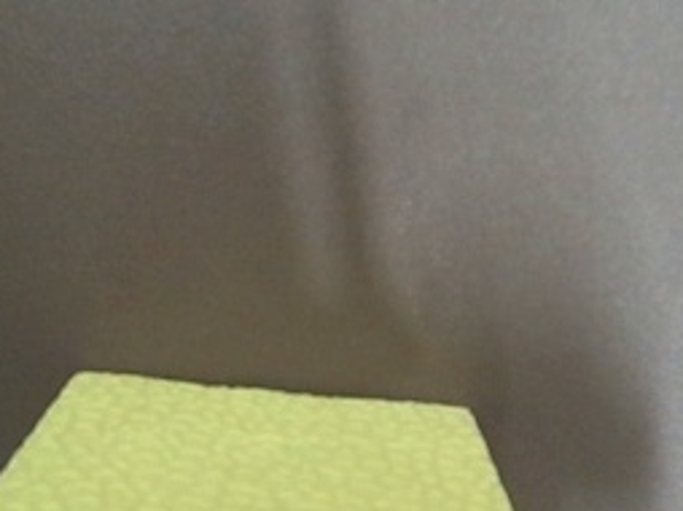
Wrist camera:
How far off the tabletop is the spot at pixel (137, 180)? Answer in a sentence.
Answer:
It's 0.0 cm up.
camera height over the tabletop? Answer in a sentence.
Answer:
It's 14.8 cm up.
